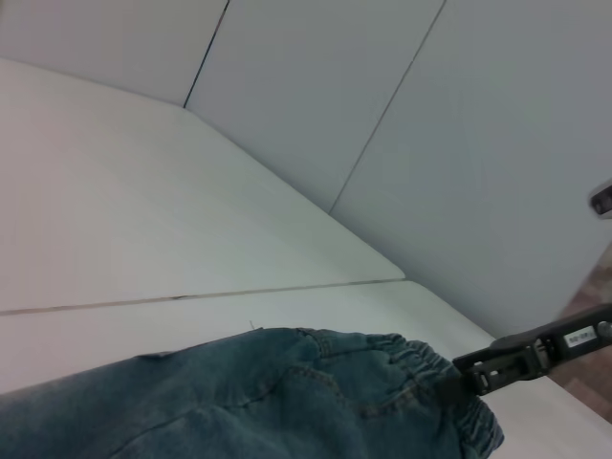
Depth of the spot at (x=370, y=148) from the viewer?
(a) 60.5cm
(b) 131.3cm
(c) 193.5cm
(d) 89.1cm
(d)
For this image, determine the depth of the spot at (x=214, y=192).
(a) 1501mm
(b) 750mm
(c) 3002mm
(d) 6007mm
(b)
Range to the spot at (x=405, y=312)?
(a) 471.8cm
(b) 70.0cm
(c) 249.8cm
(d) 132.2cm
(b)
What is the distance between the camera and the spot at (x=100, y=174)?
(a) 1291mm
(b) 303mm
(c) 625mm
(c)
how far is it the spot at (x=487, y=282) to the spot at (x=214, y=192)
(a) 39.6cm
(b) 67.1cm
(a)
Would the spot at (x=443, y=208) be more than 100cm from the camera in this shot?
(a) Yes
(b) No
(b)
